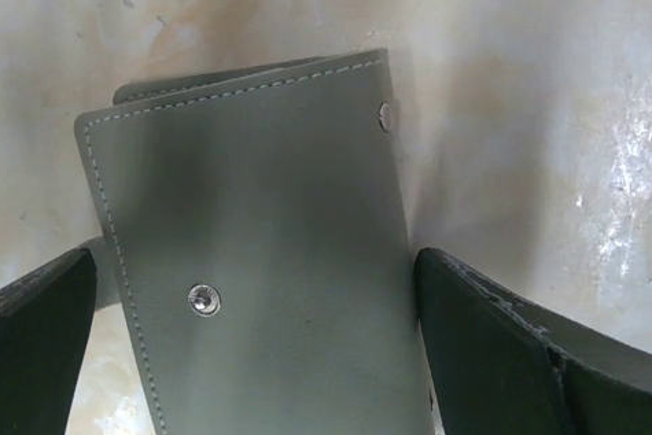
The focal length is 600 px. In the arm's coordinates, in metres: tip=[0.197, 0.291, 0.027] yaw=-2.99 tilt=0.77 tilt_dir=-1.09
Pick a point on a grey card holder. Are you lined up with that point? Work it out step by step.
Grey card holder: pixel (265, 260)
Going straight down, the gripper lands at: (255, 261)
Error right in the picture ≈ 0.004 m
Error up in the picture ≈ 0.002 m
Picture right, in the arm's axes = (cos(yaw), sin(yaw)) = (cos(-2.99), sin(-2.99)) = (-0.989, -0.151)
Picture up, in the arm's axes = (-sin(yaw), cos(yaw)) = (0.151, -0.989)
Move = error right × picture right + error up × picture up = 0.004 × (-0.989, -0.151) + 0.002 × (0.151, -0.989) = (-0.004, -0.003) m
Target = tip + move = (0.197, 0.291) + (-0.004, -0.003) = (0.193, 0.288) m
Length of the move = √((-0.004)² + (-0.003)²) = 0.005 m
Lined up (within 0.02 m)? 0.005 < 0.02, so yes
